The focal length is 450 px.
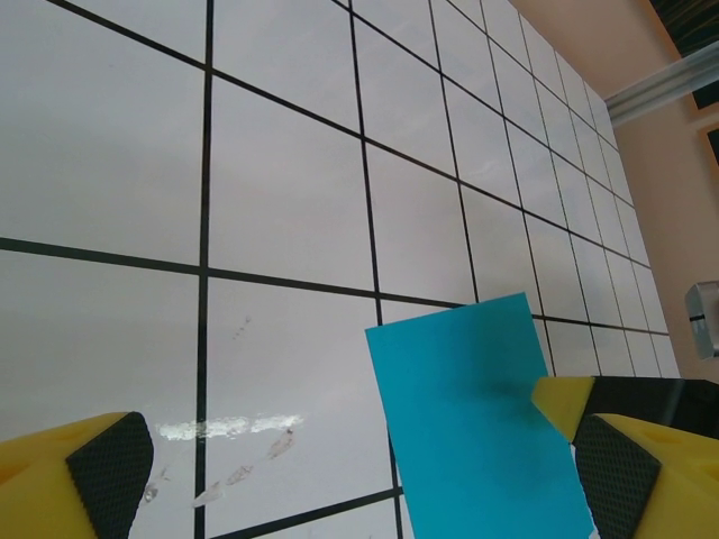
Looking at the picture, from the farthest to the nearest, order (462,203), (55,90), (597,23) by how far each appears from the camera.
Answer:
(597,23) > (462,203) > (55,90)

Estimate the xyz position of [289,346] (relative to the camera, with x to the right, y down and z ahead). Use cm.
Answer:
(-3.1, 3.3, 19.9)

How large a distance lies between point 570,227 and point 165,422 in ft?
1.470

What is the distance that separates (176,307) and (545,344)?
30.2 cm

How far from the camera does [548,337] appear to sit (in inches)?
14.74

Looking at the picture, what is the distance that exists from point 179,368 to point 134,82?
119mm

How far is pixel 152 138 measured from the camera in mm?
181

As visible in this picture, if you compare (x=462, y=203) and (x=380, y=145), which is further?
(x=462, y=203)

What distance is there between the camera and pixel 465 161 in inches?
14.04

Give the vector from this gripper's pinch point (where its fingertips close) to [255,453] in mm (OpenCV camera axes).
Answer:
(-42, 38, 82)

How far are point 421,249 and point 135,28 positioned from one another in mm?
190

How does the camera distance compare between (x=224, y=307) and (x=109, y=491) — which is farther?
(x=224, y=307)

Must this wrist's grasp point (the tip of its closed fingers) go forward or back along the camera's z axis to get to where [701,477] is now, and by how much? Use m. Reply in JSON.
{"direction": "back", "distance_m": 0.029}

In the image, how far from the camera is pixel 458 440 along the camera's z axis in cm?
26.0

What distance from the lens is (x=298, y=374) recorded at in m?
0.198

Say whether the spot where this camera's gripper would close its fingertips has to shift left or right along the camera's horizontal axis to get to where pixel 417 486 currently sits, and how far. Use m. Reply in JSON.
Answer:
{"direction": "right", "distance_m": 0.030}

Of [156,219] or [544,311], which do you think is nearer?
[156,219]

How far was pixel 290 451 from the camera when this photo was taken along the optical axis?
7.31 inches

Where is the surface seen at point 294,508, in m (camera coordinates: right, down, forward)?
(-0.026, 0.096, 0.180)

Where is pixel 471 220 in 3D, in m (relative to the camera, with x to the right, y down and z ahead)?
(0.086, -0.039, 0.337)

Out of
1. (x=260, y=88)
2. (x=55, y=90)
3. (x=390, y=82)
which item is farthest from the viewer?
(x=390, y=82)

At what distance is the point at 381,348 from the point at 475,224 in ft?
0.492

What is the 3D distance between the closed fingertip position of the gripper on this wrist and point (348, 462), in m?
0.123

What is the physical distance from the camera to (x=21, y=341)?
0.135 metres

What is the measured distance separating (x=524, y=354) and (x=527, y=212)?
142 mm

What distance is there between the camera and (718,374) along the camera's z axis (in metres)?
0.630

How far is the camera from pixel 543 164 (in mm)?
473
